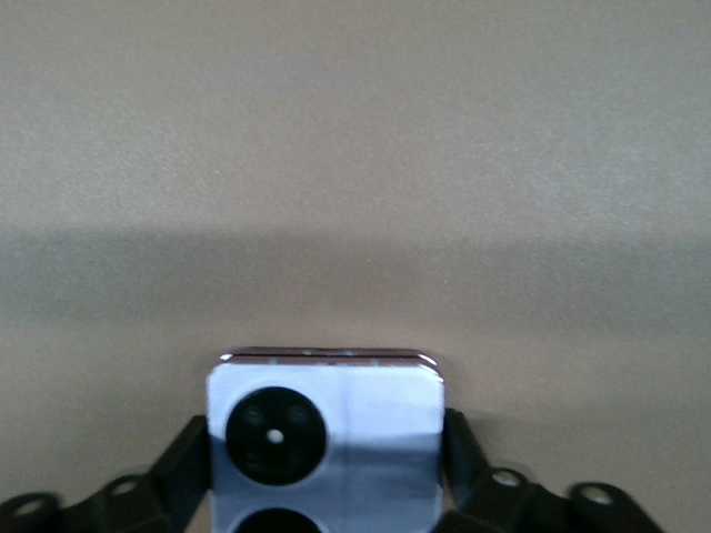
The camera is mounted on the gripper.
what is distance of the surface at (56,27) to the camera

13.8 centimeters

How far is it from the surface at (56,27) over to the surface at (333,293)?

12.5 centimeters

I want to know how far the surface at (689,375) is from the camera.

14.4 centimeters

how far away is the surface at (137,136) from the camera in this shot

14.0 centimeters

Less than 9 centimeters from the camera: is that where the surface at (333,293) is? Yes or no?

no

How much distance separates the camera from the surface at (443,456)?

14.2 centimeters

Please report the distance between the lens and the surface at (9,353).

14.8 centimeters

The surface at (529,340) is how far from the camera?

14.4 centimeters

